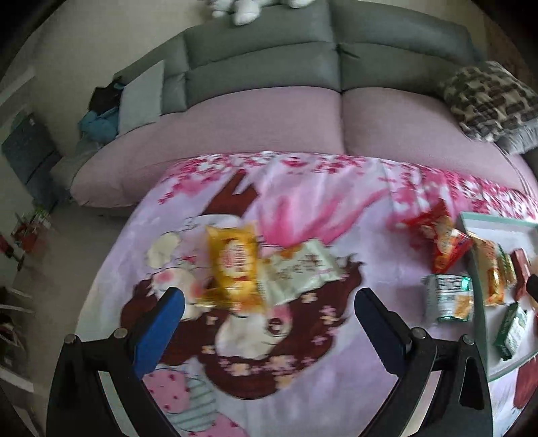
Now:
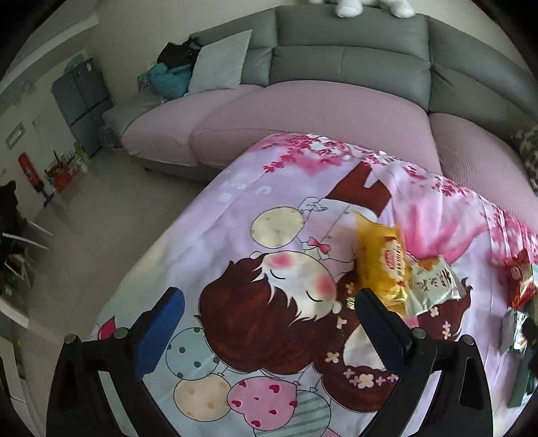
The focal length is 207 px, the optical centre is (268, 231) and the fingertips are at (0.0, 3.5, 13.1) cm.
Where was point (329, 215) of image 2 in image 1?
[197, 231]
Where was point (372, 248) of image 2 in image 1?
[214, 253]
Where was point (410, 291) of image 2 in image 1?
[270, 282]
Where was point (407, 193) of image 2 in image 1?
[279, 186]
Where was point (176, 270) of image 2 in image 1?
[106, 300]
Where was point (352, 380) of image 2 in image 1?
[226, 369]
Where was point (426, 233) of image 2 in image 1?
[297, 220]
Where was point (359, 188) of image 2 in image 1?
[228, 197]
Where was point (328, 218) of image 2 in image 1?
[196, 233]
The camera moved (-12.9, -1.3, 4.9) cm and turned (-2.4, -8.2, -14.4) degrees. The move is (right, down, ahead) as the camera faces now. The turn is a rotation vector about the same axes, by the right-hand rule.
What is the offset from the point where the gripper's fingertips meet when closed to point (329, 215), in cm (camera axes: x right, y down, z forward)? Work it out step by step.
In image 1: (197, 231)
Lens distortion: small
Without the rotation = (197, 231) rotated by (2.4, 8.2, 14.4) degrees = (232, 209)
Disparity in x = 232 - 329 = -97 px
Pixels from centre = 232 - 268 = -36 px
Depth = (focal length * move right - pixels from centre * move ahead) / disparity = (207 * (-12.9) - (-36) * 4.9) / (-97) = (-2670.3 - (-176.4)) / (-97) = -2493.9 / (-97) = 25.7 cm
Right of the camera: about 7.9 cm
Down from the camera: about -2.0 cm
From the fingertips = (right, down, depth) - fingertips = (7.9, -2.0, 25.7) - (0.0, 3.5, 13.1) = (7.9, -5.5, 12.6) cm
Between the fingers? no
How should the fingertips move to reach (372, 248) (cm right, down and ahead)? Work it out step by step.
In image 1: (214, 253)
Lens distortion: too large to triangulate
Depth by eye: about 17.9 cm
Right of the camera: about 9.9 cm
Down from the camera: about 1.6 cm
From the fingertips = (right, down, depth) - fingertips = (9.9, 1.6, 17.9) - (0.0, 3.5, 13.1) = (9.9, -1.9, 4.8) cm
Between the fingers? no
